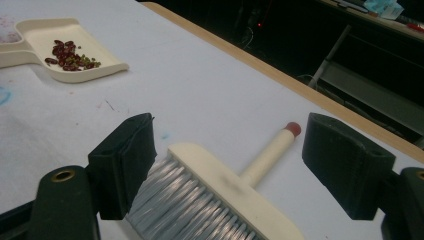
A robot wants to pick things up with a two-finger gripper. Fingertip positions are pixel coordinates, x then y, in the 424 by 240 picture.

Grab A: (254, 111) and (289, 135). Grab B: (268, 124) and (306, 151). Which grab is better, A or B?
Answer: B

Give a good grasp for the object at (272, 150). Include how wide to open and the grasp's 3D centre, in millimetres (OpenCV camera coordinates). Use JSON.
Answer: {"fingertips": [[268, 128], [300, 152]], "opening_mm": 51, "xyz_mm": [96, 27, 289]}

